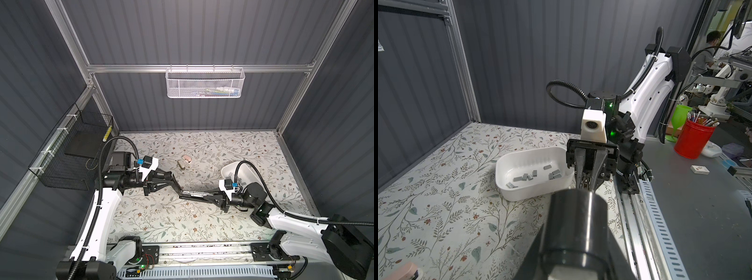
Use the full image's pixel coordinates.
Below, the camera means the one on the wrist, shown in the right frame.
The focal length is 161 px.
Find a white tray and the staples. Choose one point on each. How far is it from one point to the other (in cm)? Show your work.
White tray: pixel (531, 155), depth ≈ 59.1 cm
Staples: pixel (528, 176), depth ≈ 55.8 cm
Gap across the image ≈ 6.3 cm
Depth gap = 59.1 - 55.8 = 3.3 cm
Total distance = sqrt(gap across the image^2 + depth gap^2) = sqrt(6.3^2 + 3.3^2) = 7.1 cm
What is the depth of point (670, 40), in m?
0.65
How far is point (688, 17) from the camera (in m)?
0.61
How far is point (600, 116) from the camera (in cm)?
24.6
